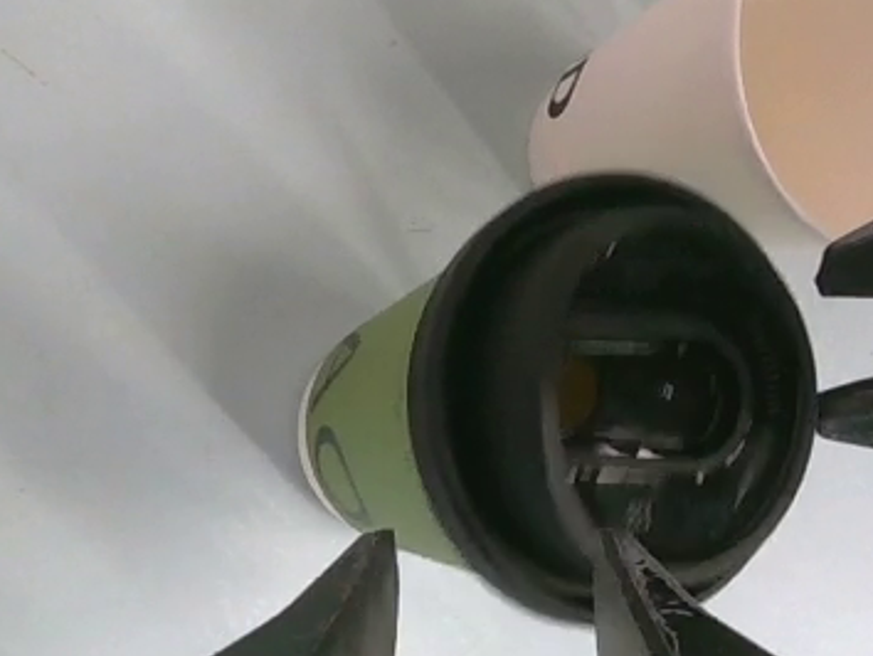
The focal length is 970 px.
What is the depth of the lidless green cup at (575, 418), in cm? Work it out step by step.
Physical size: about 8.1 cm
Edge pixels: (451, 262), (712, 590)
Size in the image = sqrt((712 - 451)^2 + (590 - 262)^2) = 419 px
Distance from the camera = focal length * physical size / size in the image = 970 * 8.1 / 419 = 18.8 cm
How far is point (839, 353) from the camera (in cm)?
37.5
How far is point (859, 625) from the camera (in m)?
0.38
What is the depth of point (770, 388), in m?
0.18
